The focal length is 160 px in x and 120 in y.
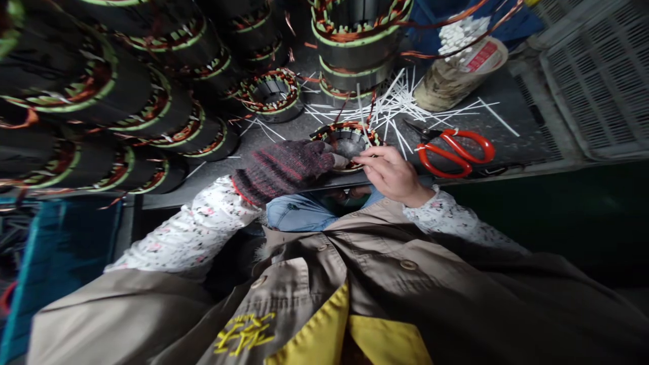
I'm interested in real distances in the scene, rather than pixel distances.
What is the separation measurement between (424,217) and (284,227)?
354mm

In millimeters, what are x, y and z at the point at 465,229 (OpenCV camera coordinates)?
(206, 88, 228)

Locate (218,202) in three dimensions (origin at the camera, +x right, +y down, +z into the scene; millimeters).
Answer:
(-115, 27, 175)

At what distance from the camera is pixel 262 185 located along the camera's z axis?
0.181m

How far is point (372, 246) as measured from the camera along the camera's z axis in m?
0.255

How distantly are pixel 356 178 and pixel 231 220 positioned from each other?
0.719ft

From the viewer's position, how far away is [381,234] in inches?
13.86

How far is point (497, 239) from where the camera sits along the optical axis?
0.730 feet

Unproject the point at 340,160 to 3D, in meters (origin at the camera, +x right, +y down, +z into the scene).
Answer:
(0.023, -0.039, 0.202)

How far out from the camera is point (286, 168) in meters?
0.173

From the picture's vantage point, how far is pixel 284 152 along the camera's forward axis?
0.573 ft

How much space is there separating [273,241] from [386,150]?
0.459 meters

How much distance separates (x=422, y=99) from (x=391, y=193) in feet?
0.807

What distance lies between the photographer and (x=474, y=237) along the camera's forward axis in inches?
8.94

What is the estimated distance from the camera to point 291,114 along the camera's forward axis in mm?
317

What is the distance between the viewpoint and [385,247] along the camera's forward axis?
0.787ft

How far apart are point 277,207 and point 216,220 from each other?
0.299 m

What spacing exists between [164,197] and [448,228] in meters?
0.537
